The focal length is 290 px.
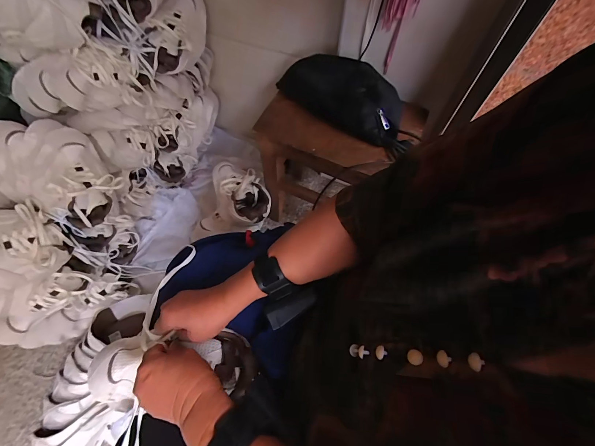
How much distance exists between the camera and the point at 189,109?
2.808 feet

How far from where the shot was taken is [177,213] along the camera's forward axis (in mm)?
902

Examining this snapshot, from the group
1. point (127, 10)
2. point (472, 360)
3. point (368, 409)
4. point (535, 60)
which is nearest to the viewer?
point (472, 360)

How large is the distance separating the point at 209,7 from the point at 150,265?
2.537 ft

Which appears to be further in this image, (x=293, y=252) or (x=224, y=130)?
(x=224, y=130)

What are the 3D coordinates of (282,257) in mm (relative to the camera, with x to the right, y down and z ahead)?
(-19, 44, 367)

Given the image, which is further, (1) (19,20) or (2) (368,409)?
(1) (19,20)

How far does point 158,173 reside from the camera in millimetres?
928

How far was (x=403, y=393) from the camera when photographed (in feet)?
0.687

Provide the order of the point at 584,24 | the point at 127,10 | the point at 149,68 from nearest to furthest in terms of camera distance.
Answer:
the point at 584,24 → the point at 127,10 → the point at 149,68

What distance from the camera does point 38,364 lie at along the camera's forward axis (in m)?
0.777

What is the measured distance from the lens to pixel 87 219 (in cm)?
66.7

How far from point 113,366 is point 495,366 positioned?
0.430 meters

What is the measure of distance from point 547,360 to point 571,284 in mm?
42

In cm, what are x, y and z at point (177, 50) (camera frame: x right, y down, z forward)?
(-28.1, -40.2, 67.8)

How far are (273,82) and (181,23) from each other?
11.37 inches

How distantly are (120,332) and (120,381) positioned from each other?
0.446m

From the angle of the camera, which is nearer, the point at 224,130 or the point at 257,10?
the point at 257,10

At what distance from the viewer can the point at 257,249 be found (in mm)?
523

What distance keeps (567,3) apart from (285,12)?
607 millimetres

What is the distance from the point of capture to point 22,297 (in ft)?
2.066

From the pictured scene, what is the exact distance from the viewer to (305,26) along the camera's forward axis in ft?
2.724

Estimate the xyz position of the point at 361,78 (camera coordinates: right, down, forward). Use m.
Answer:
(0.134, -0.302, 0.608)
